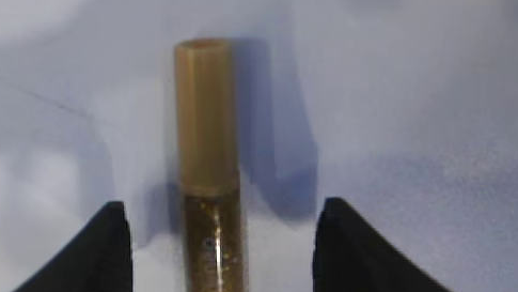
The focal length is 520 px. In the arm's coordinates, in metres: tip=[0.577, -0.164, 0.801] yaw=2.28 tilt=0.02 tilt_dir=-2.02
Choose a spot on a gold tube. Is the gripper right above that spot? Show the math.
Gold tube: at (214, 233)
Where the gripper would land: (220, 215)
Error right in the image ≈ -0.002 m
Error up in the image ≈ -0.001 m
Image right, in the arm's axes = (cos(yaw), sin(yaw)) = (cos(2.28), sin(2.28)) = (-0.651, 0.759)
Image up, in the arm's axes = (-sin(yaw), cos(yaw)) = (-0.759, -0.651)
Move = error right × image right + error up × image up = -0.002 × (-0.651, 0.759) + (-0.001) × (-0.759, -0.651) = (0.002, -0.001) m
New position = tip + move = (0.577, -0.164) + (0.002, -0.001) = (0.579, -0.165) m
Distance to move = √(0.002² + (-0.001)²) = 0.002 m
Lined up (within 0.02 m)? 0.002 < 0.02, so yes
